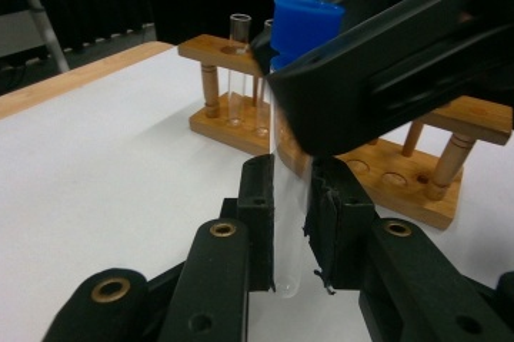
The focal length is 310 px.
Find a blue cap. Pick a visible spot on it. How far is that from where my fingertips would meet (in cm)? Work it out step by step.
Where the fingertips would meet: pixel (289, 192), depth: about 11.4 cm
Blue cap: pixel (307, 19), depth: about 5.8 cm
Ahead = object depth - fingertip depth = 5.8 - 11.4 = -5.6 cm
Right of the fingertips: about -0.1 cm
Down from the fingertips: about -3.6 cm
Total distance = sqrt(ahead^2 + right^2 + down^2) = sqrt((-5.6)^2 + (-0.1)^2 + (-3.6)^2) = 6.7 cm
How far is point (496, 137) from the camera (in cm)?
17.7
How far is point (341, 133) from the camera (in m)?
0.066
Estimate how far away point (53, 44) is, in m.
1.420
